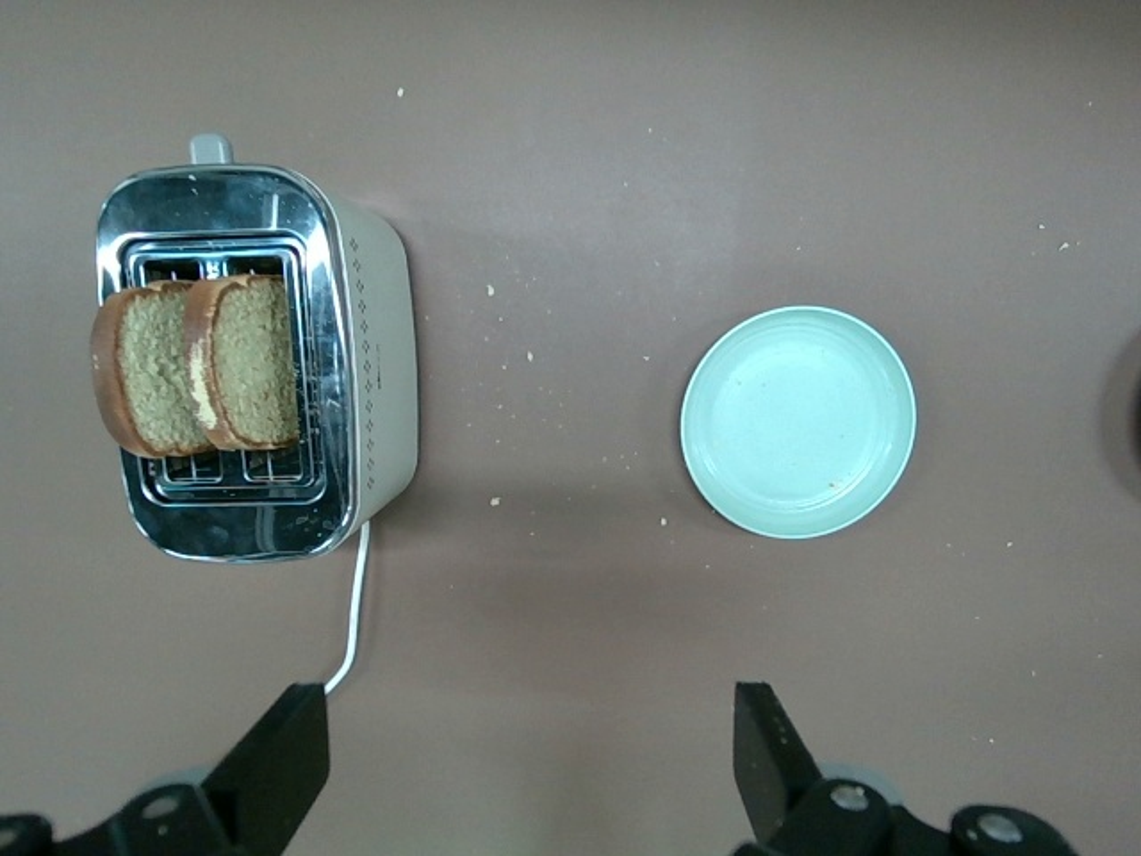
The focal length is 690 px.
Looking at the bread slice at (239, 346) and the blue plate at (797, 409), which would measure shorter in length if you took a ruler to it? the bread slice
The bread slice at (239, 346) is staying where it is; to get the blue plate at (797, 409) there, must it go farther from the camera or closer to it? closer
in the photo, does the blue plate at (797, 409) have to go down or up to get to the toaster at (207, 218)? up
In the picture, would the blue plate at (797, 409) be moved right or left to get to the bread slice at (239, 346)? left
Direction check: does moving the toaster at (207, 218) to the blue plate at (797, 409) mean going left or right in the image? right
